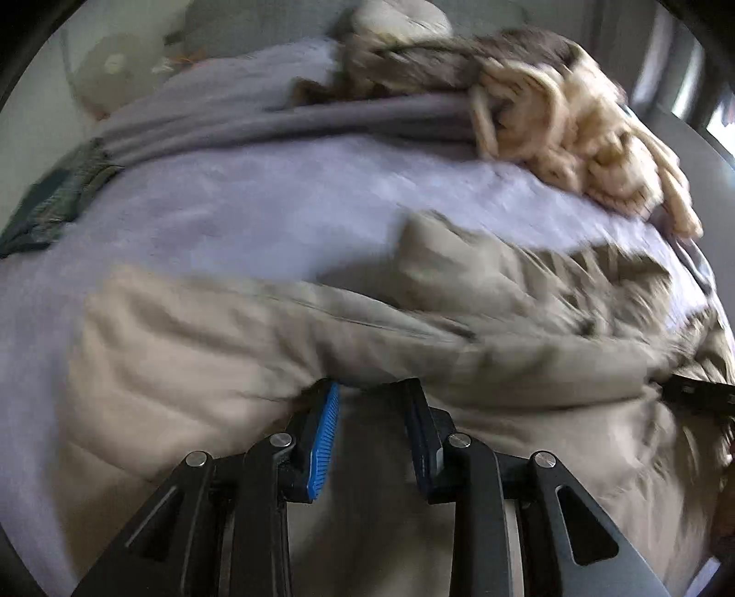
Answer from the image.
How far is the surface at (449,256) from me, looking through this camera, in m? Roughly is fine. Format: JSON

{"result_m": 0.14}

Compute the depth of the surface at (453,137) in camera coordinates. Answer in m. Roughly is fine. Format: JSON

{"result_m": 0.34}

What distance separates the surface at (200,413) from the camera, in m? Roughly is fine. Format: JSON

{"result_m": 0.10}

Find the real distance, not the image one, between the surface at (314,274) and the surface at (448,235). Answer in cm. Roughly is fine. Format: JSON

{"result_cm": 9}

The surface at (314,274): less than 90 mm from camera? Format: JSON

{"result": false}

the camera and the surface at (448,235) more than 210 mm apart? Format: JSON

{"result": false}

